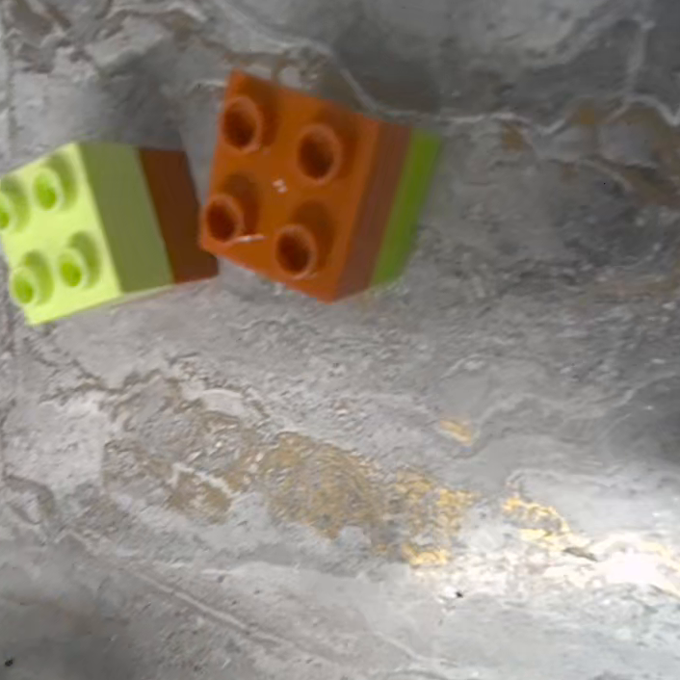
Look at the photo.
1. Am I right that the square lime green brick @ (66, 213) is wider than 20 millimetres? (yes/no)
Yes
